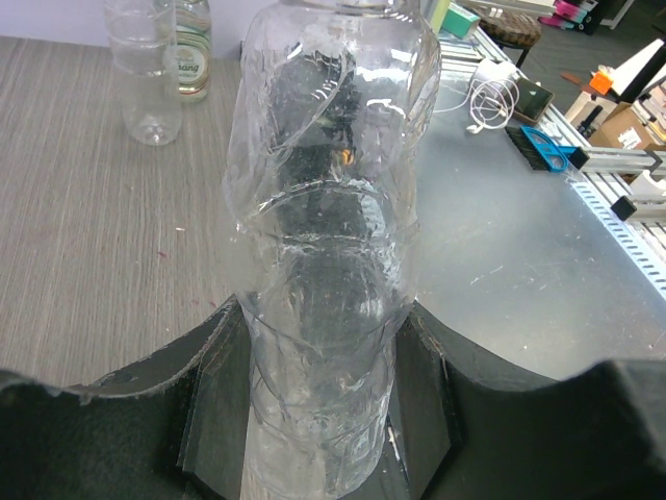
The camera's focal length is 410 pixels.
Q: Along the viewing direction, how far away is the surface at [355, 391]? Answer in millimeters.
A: Maybe 125 mm.
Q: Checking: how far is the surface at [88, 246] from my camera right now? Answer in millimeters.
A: About 368 mm from the camera.
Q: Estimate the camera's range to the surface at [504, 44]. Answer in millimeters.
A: Roughly 1469 mm from the viewpoint.
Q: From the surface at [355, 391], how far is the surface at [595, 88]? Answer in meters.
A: Estimated: 3.595 m.
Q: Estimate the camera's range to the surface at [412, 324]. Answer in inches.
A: Depth: 4.3 in.
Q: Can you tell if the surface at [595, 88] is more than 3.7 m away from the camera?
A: no
